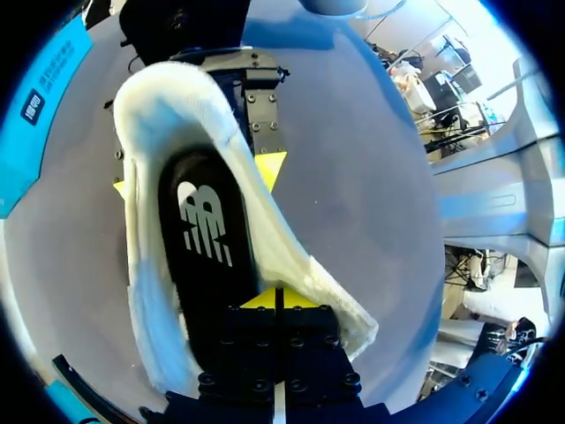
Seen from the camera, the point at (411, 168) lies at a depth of 0.22 metres.
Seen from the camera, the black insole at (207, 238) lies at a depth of 0.11 metres.
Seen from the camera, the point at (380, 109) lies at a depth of 0.22 metres.
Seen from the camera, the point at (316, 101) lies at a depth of 0.19 metres.
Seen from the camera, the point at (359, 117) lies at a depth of 0.20 metres.
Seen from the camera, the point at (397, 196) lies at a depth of 0.21 metres.
